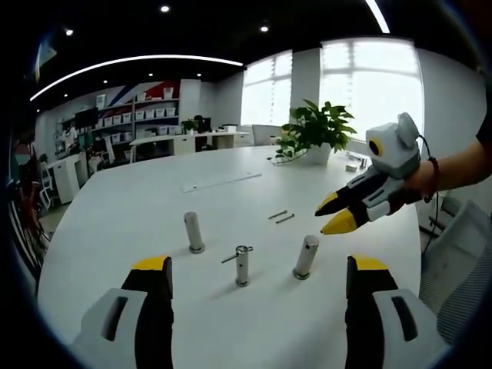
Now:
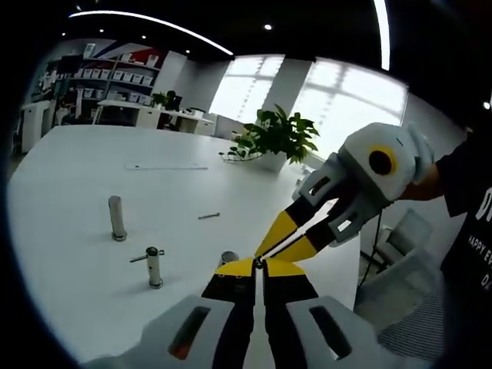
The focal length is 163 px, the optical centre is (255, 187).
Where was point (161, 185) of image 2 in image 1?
[224, 198]
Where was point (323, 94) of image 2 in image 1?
[342, 76]
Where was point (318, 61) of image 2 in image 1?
[325, 46]
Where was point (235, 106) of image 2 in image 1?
[264, 112]
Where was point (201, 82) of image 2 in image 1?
[223, 99]
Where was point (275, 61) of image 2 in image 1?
[285, 59]
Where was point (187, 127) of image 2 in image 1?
[225, 143]
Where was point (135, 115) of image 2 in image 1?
[171, 145]
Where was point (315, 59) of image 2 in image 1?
[321, 44]
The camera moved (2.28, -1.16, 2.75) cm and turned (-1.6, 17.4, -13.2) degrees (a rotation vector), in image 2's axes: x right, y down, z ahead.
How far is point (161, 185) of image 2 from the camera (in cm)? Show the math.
In image 1: (224, 198)
Lens distortion: too large to triangulate
Estimated depth ~ 34.1 cm
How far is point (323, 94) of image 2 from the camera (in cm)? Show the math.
In image 1: (342, 76)
Lens distortion: too large to triangulate
Estimated depth ~ 223.7 cm
